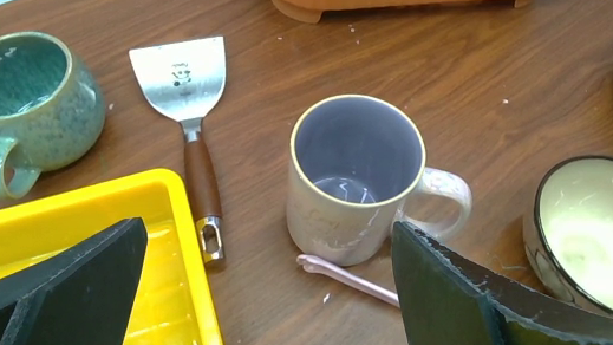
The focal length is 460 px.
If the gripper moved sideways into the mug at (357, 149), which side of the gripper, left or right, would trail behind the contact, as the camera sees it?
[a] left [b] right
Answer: [a] left
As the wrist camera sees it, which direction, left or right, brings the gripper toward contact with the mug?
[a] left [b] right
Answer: [b] right
